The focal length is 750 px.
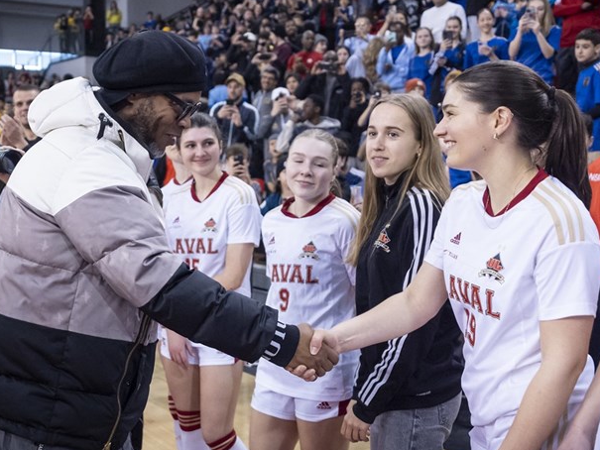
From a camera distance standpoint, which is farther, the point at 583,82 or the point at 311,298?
the point at 583,82

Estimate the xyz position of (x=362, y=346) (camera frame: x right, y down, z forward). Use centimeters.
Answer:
(18, 35, 218)

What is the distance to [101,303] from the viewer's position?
6.00ft

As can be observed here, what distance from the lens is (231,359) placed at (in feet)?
11.3

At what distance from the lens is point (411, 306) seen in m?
2.09

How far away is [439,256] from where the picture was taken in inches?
79.1

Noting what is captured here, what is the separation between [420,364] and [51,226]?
119 centimetres

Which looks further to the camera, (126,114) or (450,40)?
(450,40)

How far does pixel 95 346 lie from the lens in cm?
182

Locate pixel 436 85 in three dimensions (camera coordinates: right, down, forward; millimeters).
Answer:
(1478, -1505, 7939)

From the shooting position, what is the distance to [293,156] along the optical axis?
10.4 feet

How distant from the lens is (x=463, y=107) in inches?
74.9

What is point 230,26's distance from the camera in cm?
1632

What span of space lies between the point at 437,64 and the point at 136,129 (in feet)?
21.1

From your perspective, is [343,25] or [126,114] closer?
[126,114]

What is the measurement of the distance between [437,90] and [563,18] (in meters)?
1.49

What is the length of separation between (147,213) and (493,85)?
92cm

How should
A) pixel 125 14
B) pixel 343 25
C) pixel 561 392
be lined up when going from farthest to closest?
pixel 125 14, pixel 343 25, pixel 561 392

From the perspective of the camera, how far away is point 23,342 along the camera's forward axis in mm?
1831

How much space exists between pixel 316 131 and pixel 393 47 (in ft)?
19.9

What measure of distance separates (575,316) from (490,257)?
0.81ft

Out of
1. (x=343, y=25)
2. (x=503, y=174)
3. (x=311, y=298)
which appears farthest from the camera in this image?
(x=343, y=25)

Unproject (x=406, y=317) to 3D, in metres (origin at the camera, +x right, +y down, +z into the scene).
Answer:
(0.30, 0.26, 2.10)
